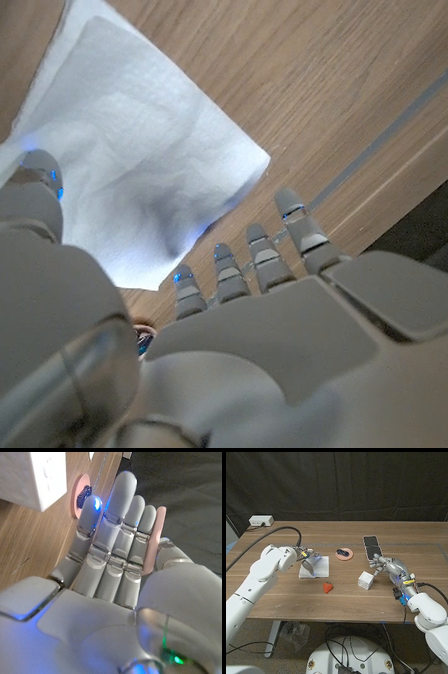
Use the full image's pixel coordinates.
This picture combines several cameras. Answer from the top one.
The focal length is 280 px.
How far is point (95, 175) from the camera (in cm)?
15.0
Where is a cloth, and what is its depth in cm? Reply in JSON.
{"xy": [128, 151], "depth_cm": 15.0}
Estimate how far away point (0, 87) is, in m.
0.110
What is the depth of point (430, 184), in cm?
41.0
